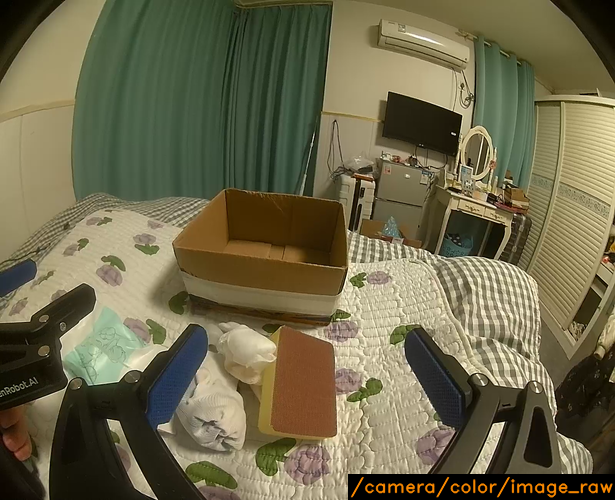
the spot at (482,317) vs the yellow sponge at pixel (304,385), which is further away spot at (482,317)
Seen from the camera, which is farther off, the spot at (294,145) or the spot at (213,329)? spot at (294,145)
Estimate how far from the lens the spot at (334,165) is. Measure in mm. 2022
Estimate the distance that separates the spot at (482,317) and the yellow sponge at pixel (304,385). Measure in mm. 265
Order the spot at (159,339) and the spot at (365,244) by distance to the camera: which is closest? spot at (159,339)
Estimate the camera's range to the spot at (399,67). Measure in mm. 1486
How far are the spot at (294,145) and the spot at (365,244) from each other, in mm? 1863
